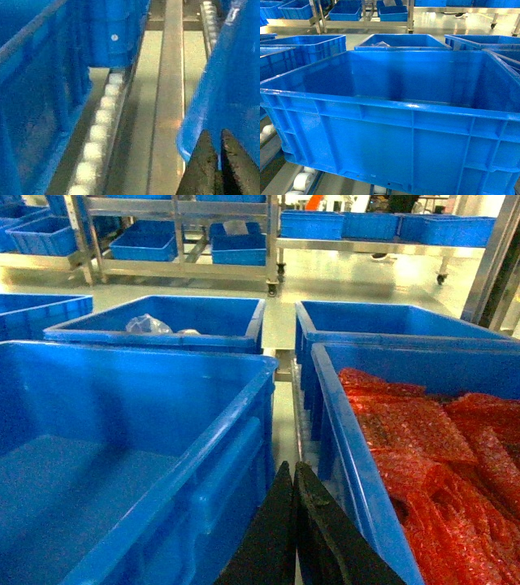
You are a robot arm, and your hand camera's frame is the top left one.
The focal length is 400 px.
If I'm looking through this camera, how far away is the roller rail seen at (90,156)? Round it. The roller rail seen at (90,156) sits about 48 centimeters away.
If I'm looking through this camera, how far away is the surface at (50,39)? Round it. The surface at (50,39) sits about 44 centimeters away.
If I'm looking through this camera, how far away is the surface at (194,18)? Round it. The surface at (194,18) sits about 99 centimeters away.
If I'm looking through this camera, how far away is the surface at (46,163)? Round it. The surface at (46,163) sits about 44 centimeters away.
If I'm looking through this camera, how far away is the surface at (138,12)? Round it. The surface at (138,12) sits about 72 centimeters away.
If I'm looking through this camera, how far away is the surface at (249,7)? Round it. The surface at (249,7) sits about 46 centimeters away.
